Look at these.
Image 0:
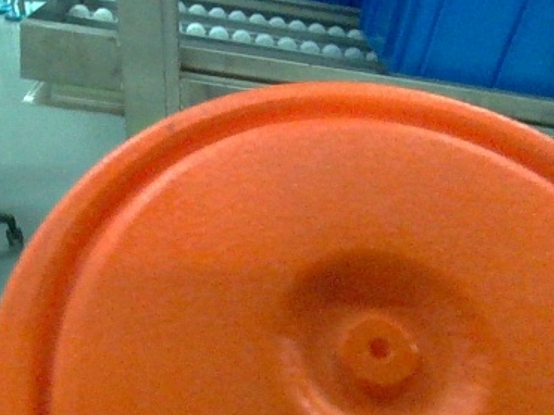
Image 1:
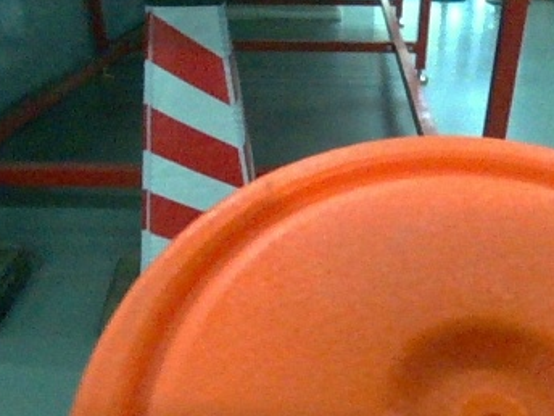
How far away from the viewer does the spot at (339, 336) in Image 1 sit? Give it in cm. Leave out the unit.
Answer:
7.7
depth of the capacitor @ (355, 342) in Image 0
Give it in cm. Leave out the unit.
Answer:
7.4
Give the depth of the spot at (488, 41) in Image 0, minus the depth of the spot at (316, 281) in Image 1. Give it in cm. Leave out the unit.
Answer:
71.7
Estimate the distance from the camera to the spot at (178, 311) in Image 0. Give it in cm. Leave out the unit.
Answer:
7.2
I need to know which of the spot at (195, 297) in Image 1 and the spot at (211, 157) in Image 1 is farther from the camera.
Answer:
spot at (211, 157) in Image 1
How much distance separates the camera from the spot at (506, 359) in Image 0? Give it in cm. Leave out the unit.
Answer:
7.4
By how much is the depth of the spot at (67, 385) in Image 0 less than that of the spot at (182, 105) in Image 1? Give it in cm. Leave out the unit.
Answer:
91.0
